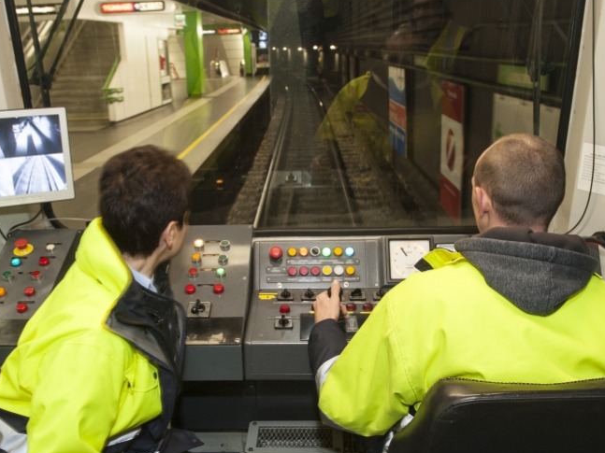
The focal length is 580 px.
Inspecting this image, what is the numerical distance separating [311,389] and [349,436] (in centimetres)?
24

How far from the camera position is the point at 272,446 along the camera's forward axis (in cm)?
192

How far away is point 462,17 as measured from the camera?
7.94ft

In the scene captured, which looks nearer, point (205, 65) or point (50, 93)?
point (50, 93)

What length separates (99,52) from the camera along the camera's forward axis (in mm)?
6383

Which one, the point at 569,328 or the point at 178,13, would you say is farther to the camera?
the point at 178,13

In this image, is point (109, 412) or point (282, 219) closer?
point (109, 412)

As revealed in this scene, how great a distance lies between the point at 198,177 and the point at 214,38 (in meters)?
1.80

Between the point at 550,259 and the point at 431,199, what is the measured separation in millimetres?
2419

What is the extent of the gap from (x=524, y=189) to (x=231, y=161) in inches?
98.5

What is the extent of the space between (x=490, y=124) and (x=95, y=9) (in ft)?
6.15

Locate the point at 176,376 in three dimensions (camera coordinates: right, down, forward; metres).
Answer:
(-0.30, 0.36, 1.36)

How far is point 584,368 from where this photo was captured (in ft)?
3.51

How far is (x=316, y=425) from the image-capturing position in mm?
2045

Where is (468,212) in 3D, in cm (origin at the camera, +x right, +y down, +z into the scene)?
(78, -6, 277)

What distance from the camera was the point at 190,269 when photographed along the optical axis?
2.07m

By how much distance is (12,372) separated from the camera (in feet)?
3.94

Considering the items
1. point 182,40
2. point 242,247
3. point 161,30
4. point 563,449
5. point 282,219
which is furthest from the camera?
point 161,30

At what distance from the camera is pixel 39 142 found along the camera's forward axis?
2148mm

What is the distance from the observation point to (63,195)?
221 centimetres

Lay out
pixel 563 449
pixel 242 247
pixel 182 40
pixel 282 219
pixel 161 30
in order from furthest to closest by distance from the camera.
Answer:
pixel 161 30, pixel 182 40, pixel 282 219, pixel 242 247, pixel 563 449

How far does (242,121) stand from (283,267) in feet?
8.31

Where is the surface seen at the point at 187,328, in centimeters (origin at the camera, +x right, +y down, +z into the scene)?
(-36, 32, 182)
